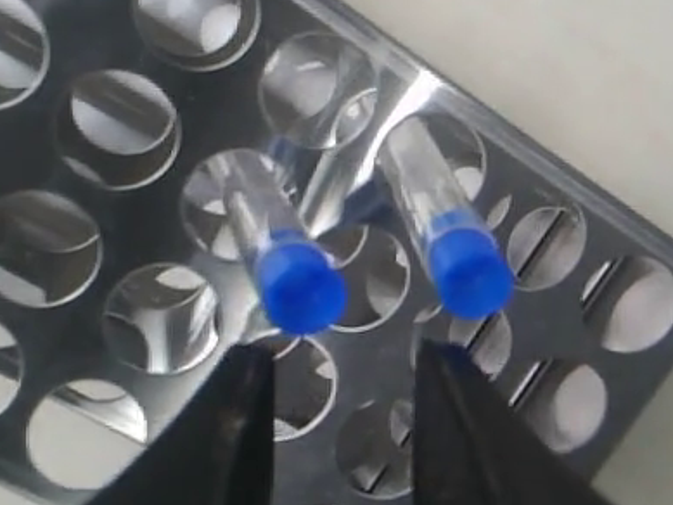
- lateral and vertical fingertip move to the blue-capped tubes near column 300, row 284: Left: 0.7 cm and up: 1.3 cm
